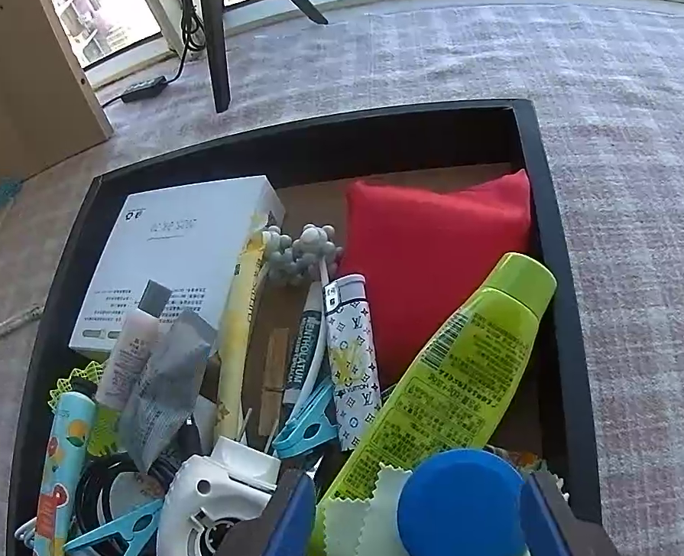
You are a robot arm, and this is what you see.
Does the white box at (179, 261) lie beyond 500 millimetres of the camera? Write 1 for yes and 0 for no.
0
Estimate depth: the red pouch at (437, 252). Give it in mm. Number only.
213
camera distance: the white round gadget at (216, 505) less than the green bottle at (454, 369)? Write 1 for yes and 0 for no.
1
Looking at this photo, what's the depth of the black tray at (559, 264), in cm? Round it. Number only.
19
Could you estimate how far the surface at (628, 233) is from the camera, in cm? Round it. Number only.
24
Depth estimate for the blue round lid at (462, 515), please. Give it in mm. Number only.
142
